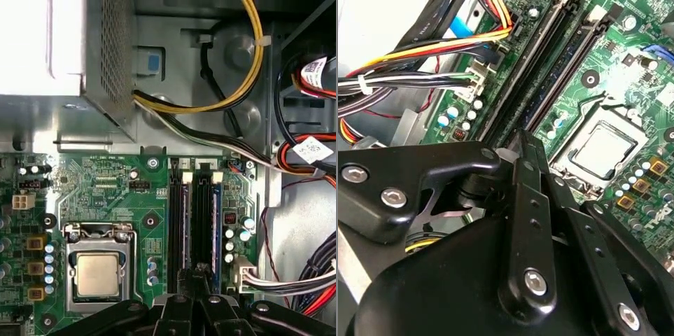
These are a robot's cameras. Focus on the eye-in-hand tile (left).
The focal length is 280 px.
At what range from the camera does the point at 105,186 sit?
0.672ft

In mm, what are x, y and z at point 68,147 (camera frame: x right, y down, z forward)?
(-74, -15, 208)

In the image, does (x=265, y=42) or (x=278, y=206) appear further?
(x=278, y=206)

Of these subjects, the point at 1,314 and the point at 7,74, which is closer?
the point at 7,74

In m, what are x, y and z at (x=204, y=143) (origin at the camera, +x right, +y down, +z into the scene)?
(0.027, -0.018, 0.207)

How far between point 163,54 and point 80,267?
0.171 m

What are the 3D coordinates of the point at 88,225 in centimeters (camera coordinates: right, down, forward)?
(-5.8, 4.2, 20.3)

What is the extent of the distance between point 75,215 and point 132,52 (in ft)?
0.393

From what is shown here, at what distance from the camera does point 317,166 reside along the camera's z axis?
0.146 m

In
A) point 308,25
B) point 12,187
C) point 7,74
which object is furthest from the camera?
point 12,187

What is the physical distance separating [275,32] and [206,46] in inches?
2.16

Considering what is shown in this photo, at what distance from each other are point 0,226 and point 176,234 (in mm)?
125

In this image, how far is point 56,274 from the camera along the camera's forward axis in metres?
0.201

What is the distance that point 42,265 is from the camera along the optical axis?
0.197m

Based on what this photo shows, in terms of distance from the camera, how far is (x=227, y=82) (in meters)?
0.218

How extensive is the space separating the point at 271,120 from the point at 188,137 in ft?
0.230

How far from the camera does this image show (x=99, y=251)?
200 mm

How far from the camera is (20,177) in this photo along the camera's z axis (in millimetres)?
202

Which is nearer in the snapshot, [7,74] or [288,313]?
[7,74]

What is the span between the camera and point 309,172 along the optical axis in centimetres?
18.5

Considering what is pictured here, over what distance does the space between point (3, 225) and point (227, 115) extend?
185 millimetres

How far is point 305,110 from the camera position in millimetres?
215

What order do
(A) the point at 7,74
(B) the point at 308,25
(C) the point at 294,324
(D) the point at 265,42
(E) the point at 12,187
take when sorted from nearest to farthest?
(A) the point at 7,74
(C) the point at 294,324
(D) the point at 265,42
(B) the point at 308,25
(E) the point at 12,187
